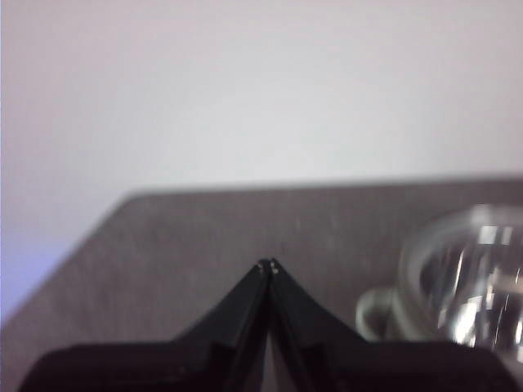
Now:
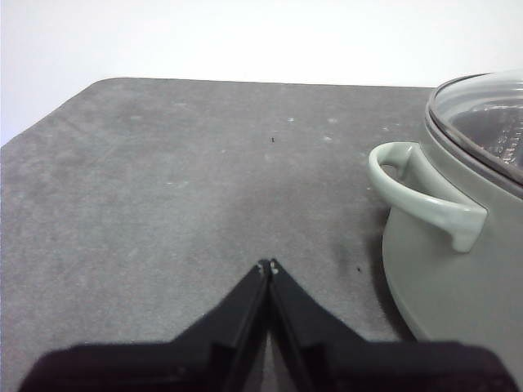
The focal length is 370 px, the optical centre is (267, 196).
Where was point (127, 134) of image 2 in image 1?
[157, 254]
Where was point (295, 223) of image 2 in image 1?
hidden
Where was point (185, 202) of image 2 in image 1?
hidden
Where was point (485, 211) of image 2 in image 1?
hidden
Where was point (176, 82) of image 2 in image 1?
[195, 193]
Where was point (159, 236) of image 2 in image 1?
hidden
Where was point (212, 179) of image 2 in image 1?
hidden
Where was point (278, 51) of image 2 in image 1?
[283, 160]
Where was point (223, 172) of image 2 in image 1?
hidden
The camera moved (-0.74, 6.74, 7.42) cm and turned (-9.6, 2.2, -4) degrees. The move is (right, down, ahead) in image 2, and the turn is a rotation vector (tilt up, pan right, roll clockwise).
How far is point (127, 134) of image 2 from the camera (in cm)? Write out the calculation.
In image 1: (157, 254)
Lens distortion: small
With the camera's turn undone = (157, 254) rotated by (9.6, -2.2, 4) degrees = (141, 184)
Shift in y = 184 - 134 = 50 px
Pixels from centre = 184 - 196 = -12 px
Depth = (focal length * move down - pixels from centre * move ahead) / shift = (370 * 6.74 - (-12) * 7.42) / 50 = (2493.8 - (-89.04)) / 50 = 2582.84 / 50 = 51.7 cm
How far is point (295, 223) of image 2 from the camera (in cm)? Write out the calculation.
In image 1: hidden, so can't triangulate
Estimated depth: about 35.4 cm
